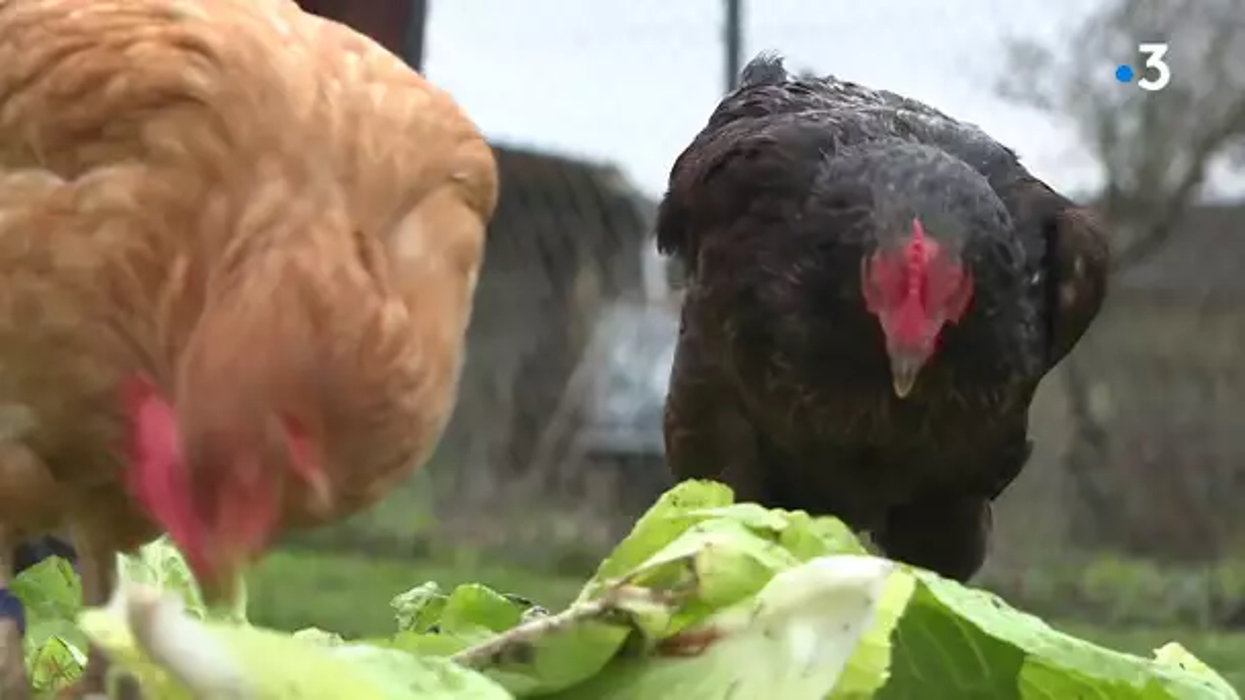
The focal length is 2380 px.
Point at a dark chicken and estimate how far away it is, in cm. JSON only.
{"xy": [867, 310], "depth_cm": 101.4}
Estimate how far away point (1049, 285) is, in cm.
107.6
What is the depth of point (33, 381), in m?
0.749
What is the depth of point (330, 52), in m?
0.785
